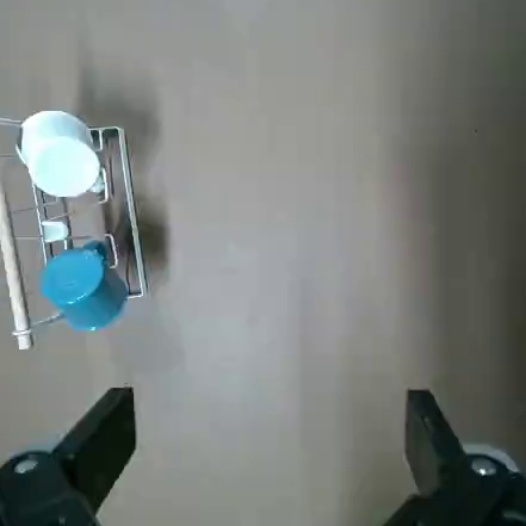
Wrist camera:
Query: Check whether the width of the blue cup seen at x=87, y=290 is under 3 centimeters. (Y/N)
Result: N
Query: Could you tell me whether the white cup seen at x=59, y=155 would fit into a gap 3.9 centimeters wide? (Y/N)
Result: N
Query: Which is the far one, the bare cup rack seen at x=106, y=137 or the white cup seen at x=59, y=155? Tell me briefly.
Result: The bare cup rack is farther.
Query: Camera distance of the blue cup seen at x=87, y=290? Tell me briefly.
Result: Approximately 47.5 centimeters.
